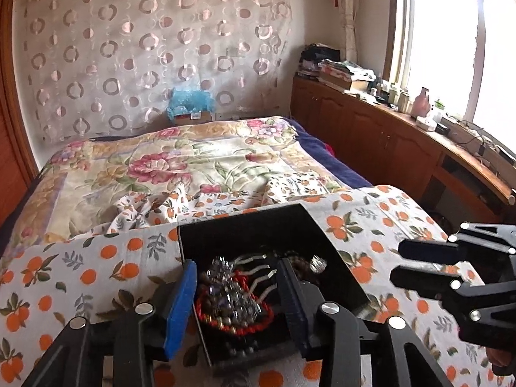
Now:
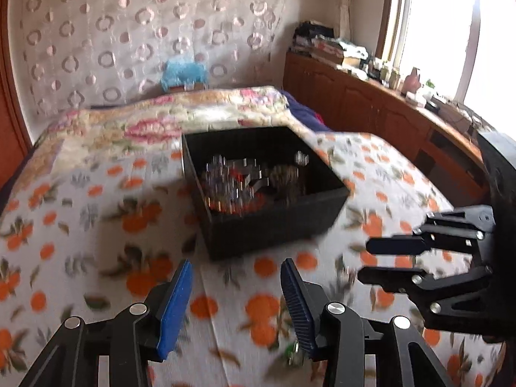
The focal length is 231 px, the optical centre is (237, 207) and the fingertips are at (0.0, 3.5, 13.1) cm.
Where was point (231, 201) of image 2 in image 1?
[235, 322]
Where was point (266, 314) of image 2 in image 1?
out of view
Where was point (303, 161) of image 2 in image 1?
[319, 267]
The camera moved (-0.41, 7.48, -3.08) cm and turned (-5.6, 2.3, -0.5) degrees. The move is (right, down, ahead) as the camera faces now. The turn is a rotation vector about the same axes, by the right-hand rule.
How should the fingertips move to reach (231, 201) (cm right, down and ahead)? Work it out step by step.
Same point in image 1: (235, 322)
Lens distortion: too large to triangulate
Depth ≈ 20.2 cm
Right of the camera = (x - centre x) × depth / focal length = (231 - 237) × 20.2 / 231 = -0.5 cm
Down from the camera = (y - centre y) × depth / focal length = (201 - 207) × 20.2 / 231 = -0.5 cm
Offset = (right, down, depth) - fingertips = (-0.5, -0.5, 20.2) - (0.0, 3.5, 13.1) = (-0.5, -4.0, 7.1) cm
If I closed now, would that point be between the fingertips? no
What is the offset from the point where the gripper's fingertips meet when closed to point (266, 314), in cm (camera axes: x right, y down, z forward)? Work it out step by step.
Same point in image 1: out of view, so can't triangulate
Depth ≈ 16.2 cm
Right of the camera ≈ 2.2 cm
Down from the camera ≈ 8.2 cm
Offset = (right, down, depth) - fingertips = (2.2, 8.2, 16.2) - (0.0, 3.5, 13.1) = (2.2, 4.7, 3.1) cm
If I closed now, would that point be between the fingertips? no
